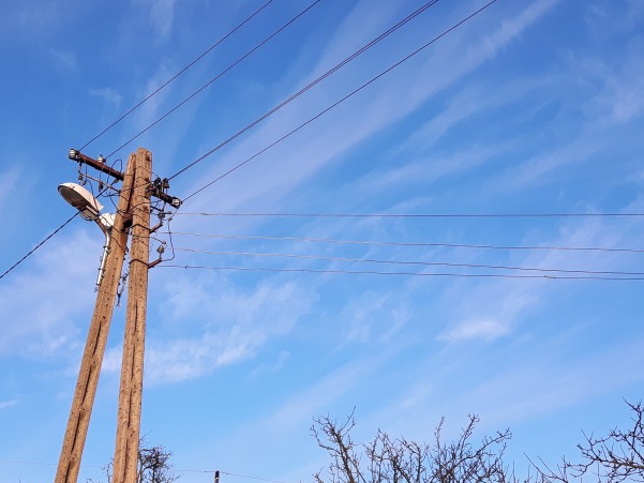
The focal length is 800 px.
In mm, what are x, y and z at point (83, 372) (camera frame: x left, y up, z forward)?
(2977, -1631, 9879)

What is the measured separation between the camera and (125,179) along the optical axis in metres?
11.3

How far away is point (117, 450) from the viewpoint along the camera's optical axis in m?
9.04

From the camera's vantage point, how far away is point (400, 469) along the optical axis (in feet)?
42.3

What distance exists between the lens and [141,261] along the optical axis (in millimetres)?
10502

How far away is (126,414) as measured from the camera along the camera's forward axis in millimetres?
9302

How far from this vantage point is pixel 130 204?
11.0 meters

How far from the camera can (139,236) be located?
10758 mm

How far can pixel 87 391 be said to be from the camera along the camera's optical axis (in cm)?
975

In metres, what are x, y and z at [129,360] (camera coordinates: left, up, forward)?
(2.34, -1.45, 9.63)

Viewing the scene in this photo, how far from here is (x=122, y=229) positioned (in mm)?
10928
